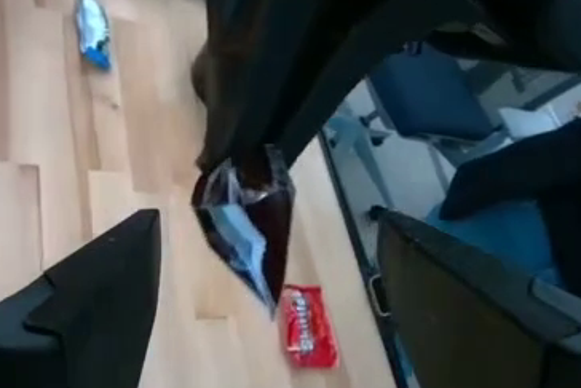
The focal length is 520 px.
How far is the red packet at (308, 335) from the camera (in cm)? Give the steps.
True size ≈ 7.7 cm
Opposite edges: (302, 286), (313, 368)
Size in pixels = √((313 − 302)² + (368 − 286)²) = 83 px
Distance = focal length × true size ÷ size in pixels = 520 × 7.7 ÷ 83 = 48.2 cm
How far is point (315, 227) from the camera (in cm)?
59.7
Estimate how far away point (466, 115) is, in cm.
162.8
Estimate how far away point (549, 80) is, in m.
1.561
